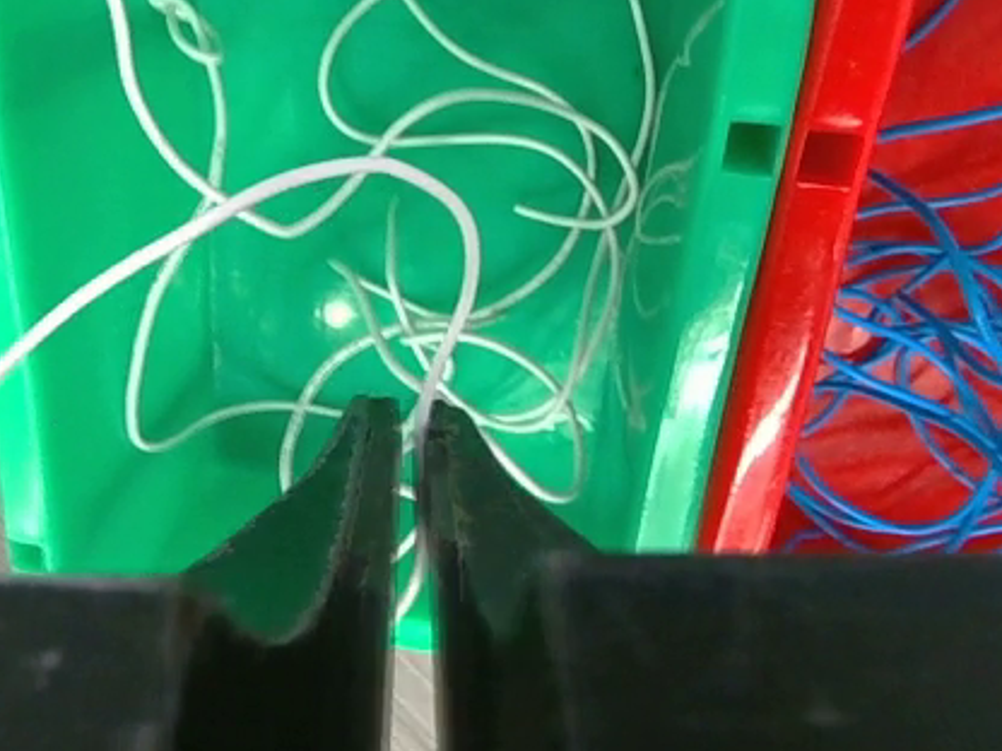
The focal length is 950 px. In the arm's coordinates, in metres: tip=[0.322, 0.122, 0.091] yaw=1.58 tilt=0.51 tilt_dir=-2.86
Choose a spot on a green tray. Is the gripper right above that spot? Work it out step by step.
Green tray: at (61, 188)
Spot straight below the gripper: (459, 268)
Gap right in the image ≈ -0.061 m
Gap up in the image ≈ 0.032 m
Image right, in the arm's axes = (cos(yaw), sin(yaw)) = (cos(1.58), sin(1.58)) = (-0.009, 1.000)
Image up, in the arm's axes = (-sin(yaw), cos(yaw)) = (-1.000, -0.009)
Move = gap right × image right + gap up × image up = -0.061 × (-0.009, 1.000) + 0.032 × (-1.000, -0.009) = (-0.031, -0.061) m
Goal = tip + move = (0.322, 0.122) + (-0.031, -0.061) = (0.291, 0.061) m
Length of the move = √((-0.031)² + (-0.061)²) = 0.068 m
Lined up (within 0.02 m)? 0.068 ≥ 0.02, so no
